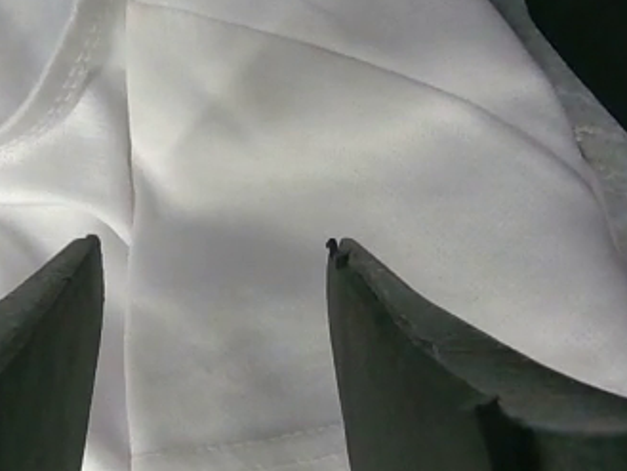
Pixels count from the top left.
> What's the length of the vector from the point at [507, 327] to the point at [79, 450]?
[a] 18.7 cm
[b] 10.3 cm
[b] 10.3 cm
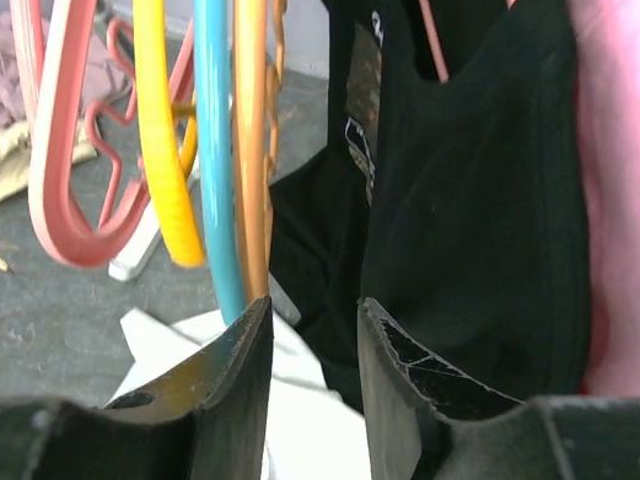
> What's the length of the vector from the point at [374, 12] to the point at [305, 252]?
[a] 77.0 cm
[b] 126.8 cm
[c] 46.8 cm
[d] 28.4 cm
[d] 28.4 cm
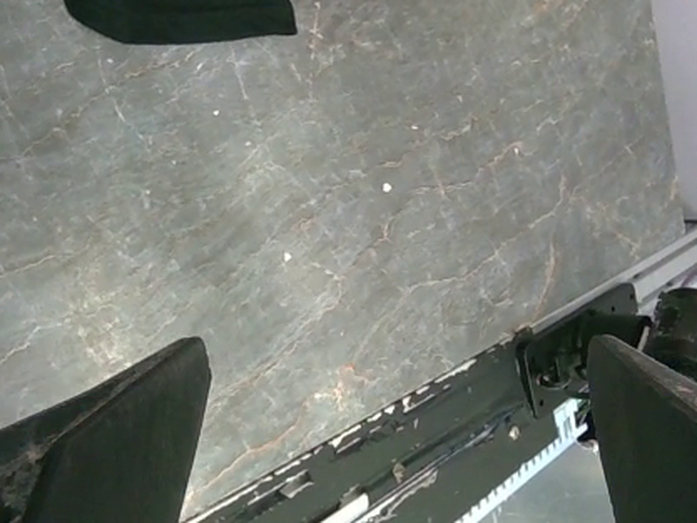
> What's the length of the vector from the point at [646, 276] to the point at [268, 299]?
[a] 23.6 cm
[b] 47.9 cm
[b] 47.9 cm
